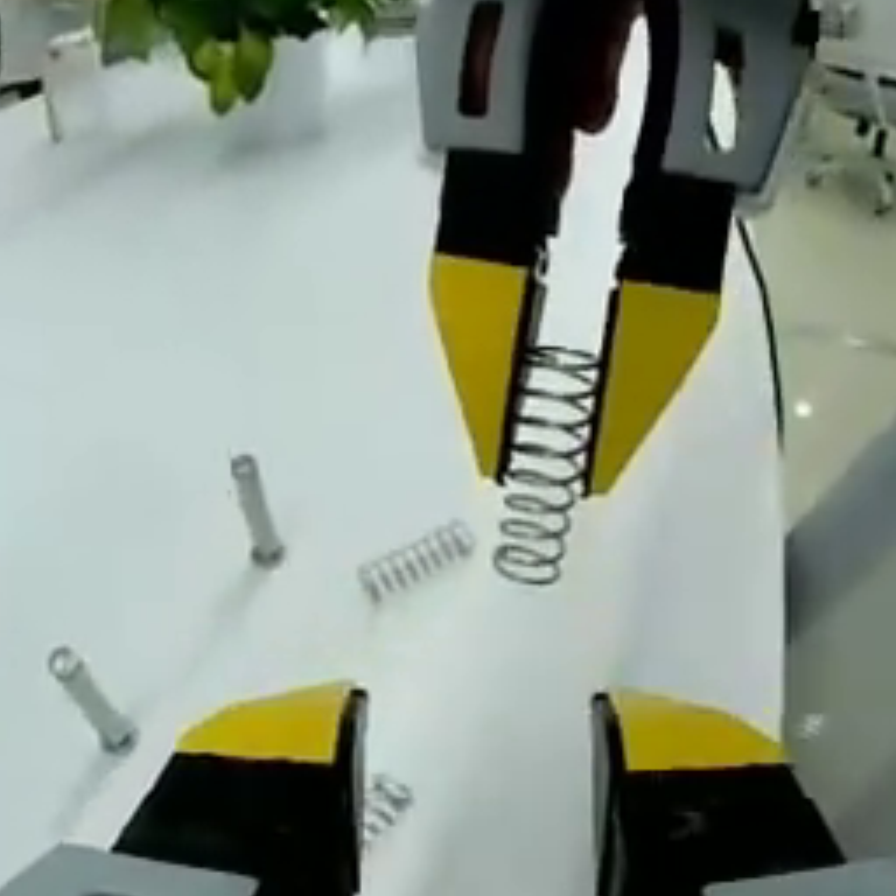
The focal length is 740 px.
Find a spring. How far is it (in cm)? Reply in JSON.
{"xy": [446, 547], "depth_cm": 31.6}
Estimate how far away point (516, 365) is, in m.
0.151
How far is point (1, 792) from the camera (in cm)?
19.9
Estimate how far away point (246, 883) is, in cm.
5.7
